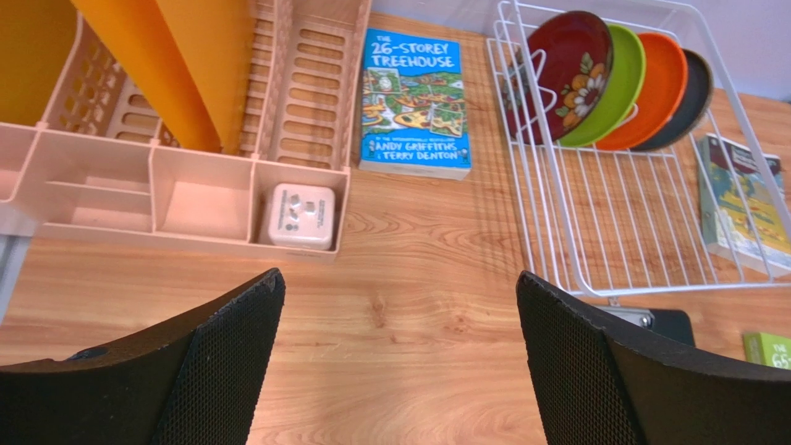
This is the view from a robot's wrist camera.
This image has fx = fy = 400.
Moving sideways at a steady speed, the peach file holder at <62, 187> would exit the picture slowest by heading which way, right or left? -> right
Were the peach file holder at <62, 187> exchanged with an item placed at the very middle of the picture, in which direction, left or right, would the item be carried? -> left
